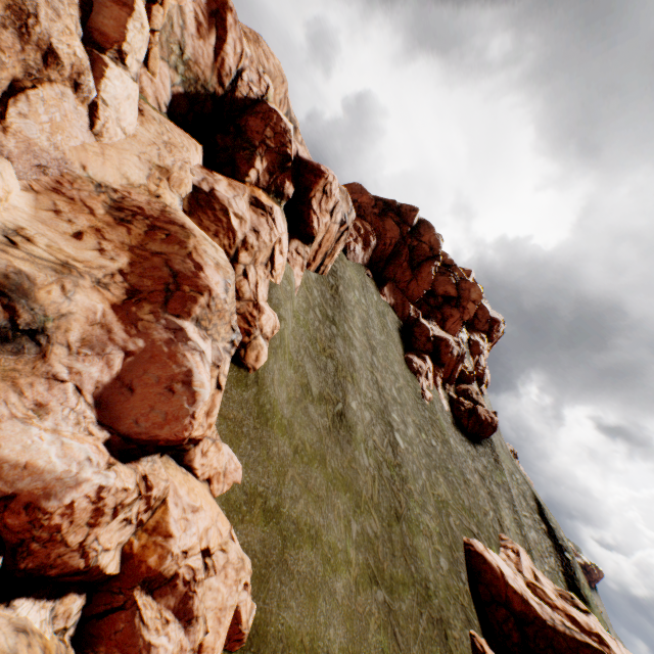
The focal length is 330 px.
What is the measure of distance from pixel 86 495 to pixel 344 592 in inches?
546

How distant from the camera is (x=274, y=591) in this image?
11539 mm

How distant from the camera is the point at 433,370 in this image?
43344mm

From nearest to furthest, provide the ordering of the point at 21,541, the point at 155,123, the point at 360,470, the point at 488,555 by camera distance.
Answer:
the point at 21,541 < the point at 155,123 < the point at 360,470 < the point at 488,555

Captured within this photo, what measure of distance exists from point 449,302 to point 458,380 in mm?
12986

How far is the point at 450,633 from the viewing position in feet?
63.4

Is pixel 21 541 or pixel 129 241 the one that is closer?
pixel 21 541

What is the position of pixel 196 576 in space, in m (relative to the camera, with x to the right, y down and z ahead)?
(-3.31, 6.35, 8.30)

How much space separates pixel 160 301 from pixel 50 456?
3.75 m

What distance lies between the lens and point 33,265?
20.0 feet

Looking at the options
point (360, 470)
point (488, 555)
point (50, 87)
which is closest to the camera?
point (50, 87)

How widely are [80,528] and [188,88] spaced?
714 inches

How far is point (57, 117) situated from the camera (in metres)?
7.93

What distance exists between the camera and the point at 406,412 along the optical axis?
31.5m

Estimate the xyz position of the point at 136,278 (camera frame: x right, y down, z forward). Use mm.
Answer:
(-4585, -1168, 7867)

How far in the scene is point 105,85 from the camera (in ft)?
28.7

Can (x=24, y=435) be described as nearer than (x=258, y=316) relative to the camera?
Yes

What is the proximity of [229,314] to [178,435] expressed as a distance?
3.56 m

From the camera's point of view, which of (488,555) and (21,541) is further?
(488,555)

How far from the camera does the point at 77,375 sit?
6297 millimetres

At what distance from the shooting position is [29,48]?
7.11m

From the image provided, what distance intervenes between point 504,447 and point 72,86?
76880mm

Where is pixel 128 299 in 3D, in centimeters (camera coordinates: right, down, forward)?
(-459, -63, 755)
